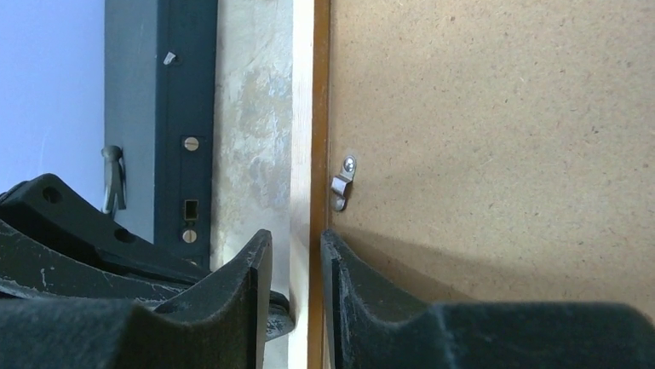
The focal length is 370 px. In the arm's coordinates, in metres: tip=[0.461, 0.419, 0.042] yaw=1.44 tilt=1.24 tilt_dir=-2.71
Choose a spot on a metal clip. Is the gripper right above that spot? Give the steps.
Metal clip: at (342, 180)
Going straight down, the gripper lands at: (309, 236)
Error right in the picture ≈ 0.014 m
Error up in the picture ≈ 0.023 m
Picture right, in the arm's axes = (cos(yaw), sin(yaw)) = (cos(1.44), sin(1.44)) = (0.130, 0.991)
Picture up, in the arm's axes = (-sin(yaw), cos(yaw)) = (-0.991, 0.130)
Move = error right × picture right + error up × picture up = 0.014 × (0.130, 0.991) + 0.023 × (-0.991, 0.130) = (-0.021, 0.017) m
Target = tip + move = (0.461, 0.419) + (-0.021, 0.017) = (0.440, 0.436) m
Length of the move = √((-0.021)² + 0.017²) = 0.027 m
Lined up (within 0.02 m)? 0.027 ≥ 0.02, so no
